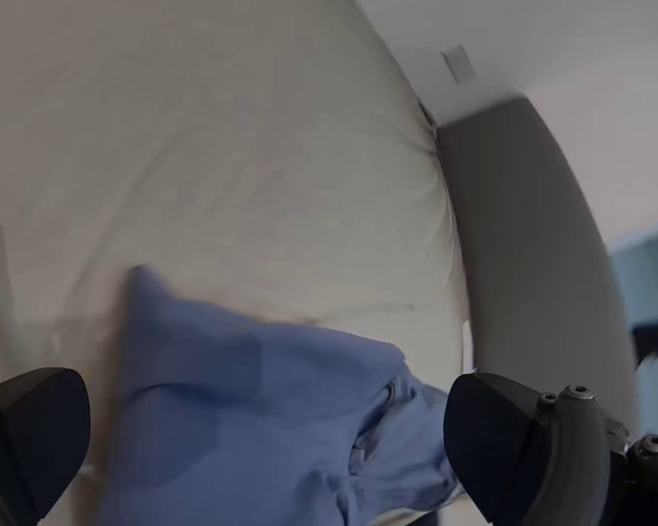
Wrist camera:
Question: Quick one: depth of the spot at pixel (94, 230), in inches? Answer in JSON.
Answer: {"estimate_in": 5.4}

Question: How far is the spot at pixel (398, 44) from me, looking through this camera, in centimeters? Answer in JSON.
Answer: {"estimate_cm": 121.0}

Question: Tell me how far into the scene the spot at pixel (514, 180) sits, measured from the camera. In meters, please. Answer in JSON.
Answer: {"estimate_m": 1.163}

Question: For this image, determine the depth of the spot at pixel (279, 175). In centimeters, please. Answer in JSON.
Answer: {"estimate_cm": 28.8}

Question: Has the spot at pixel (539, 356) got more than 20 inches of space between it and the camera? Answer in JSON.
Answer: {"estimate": true}

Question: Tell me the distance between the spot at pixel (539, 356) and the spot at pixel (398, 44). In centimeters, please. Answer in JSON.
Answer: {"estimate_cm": 126.9}

